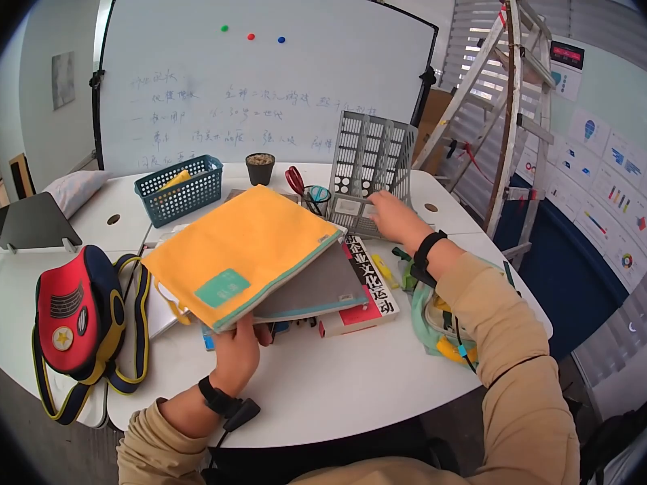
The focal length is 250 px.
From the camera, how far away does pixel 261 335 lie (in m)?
0.375

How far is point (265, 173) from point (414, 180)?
65.3 cm

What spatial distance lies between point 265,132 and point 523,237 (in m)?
1.494

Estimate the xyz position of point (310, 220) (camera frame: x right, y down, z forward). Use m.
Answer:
(-0.027, -0.045, 0.512)

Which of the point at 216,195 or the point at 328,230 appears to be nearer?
the point at 328,230

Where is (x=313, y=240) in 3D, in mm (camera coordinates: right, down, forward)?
(-19, -3, 461)

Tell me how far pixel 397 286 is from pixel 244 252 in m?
0.383

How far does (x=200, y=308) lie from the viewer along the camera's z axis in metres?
0.291

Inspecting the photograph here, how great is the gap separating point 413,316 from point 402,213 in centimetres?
23.0

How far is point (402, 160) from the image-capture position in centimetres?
78.5

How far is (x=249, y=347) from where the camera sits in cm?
32.2

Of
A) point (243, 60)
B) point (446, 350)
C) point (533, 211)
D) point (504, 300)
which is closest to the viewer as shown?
point (504, 300)

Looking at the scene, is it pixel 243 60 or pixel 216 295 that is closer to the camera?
pixel 216 295

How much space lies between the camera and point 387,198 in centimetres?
52.4

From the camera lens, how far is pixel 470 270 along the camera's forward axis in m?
0.349

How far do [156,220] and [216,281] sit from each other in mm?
485

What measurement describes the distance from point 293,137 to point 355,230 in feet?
1.921

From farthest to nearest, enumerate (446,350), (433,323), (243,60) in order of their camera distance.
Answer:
(243,60) → (433,323) → (446,350)

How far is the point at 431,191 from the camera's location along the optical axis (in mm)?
1006

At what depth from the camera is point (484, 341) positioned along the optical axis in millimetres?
311

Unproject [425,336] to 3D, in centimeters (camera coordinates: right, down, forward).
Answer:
(21.8, 20.5, 47.8)

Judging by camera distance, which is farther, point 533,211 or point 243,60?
point 533,211

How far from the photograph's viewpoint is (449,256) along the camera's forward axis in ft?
1.231
